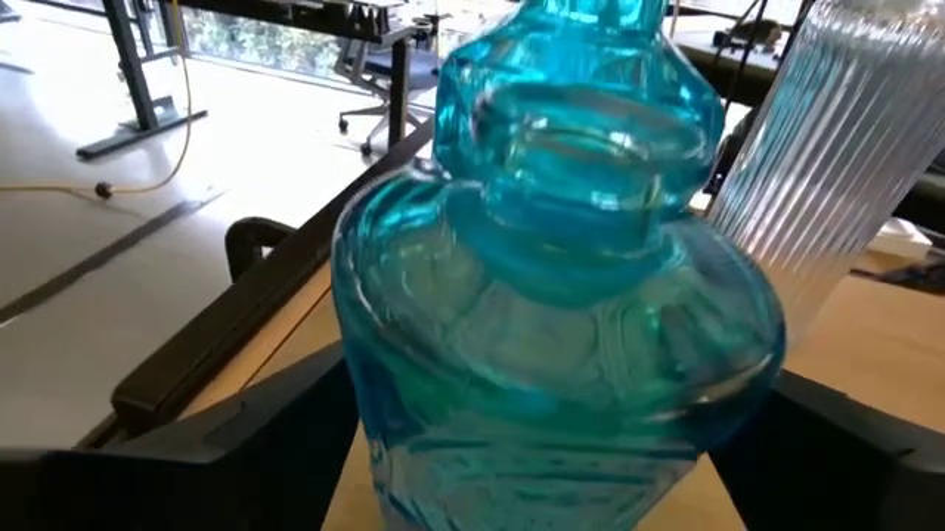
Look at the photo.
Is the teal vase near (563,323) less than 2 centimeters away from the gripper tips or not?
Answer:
No.
